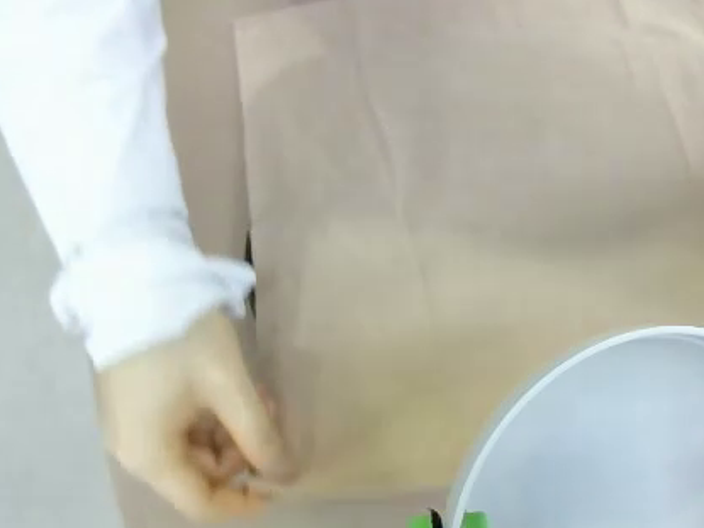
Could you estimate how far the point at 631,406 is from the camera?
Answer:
154 mm
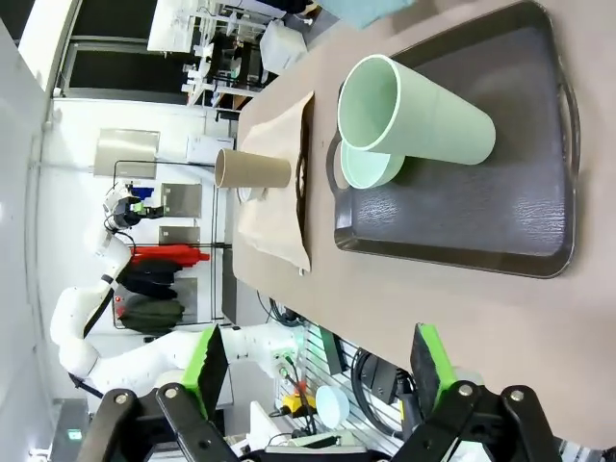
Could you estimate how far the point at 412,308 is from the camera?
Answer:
456 mm
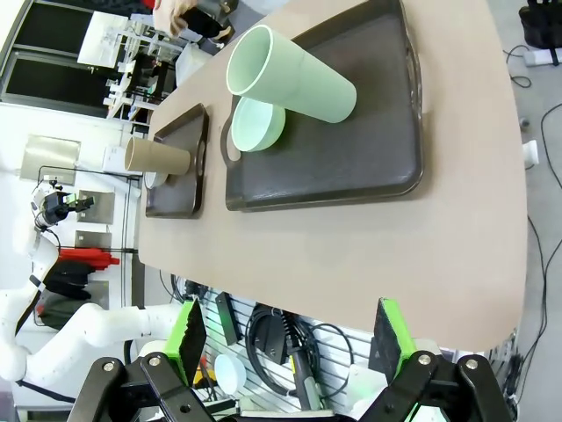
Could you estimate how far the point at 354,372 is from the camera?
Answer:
543 mm
